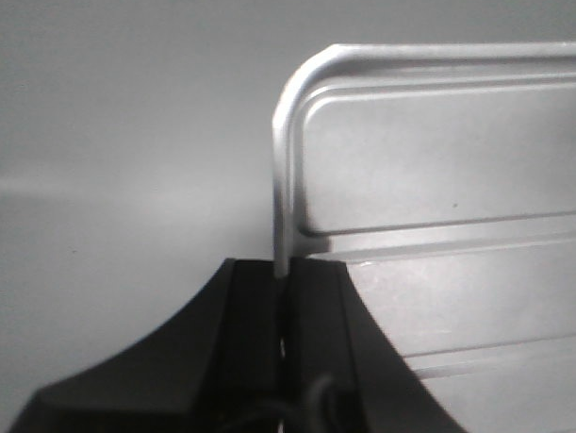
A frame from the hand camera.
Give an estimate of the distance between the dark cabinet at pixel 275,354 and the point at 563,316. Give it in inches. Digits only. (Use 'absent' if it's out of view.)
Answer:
absent
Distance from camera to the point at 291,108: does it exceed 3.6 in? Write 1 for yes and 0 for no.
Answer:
1
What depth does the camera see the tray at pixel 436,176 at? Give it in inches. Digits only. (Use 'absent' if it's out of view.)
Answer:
5.8
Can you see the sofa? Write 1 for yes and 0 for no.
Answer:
0
